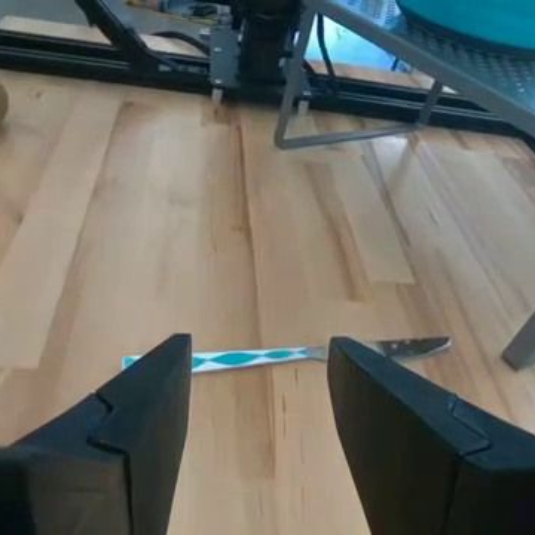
If we only count the gripper's forward direction, how far is the thin blue stick located at 244,357 from the fingertips in mm?
Roughly 170mm

